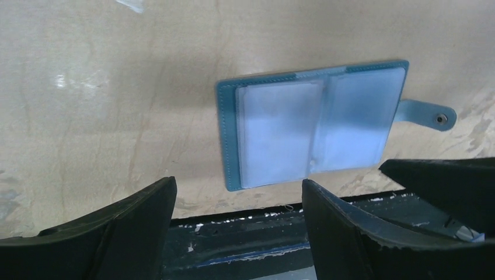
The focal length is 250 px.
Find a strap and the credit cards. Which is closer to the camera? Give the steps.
Strap: pixel (422, 111), depth ≈ 22.3 cm
Credit cards: pixel (281, 134), depth ≈ 20.1 cm
Compare the depths: 20.1 < 22.3
Closer to the camera: credit cards
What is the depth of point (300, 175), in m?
0.23
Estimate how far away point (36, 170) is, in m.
0.17
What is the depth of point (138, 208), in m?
0.10
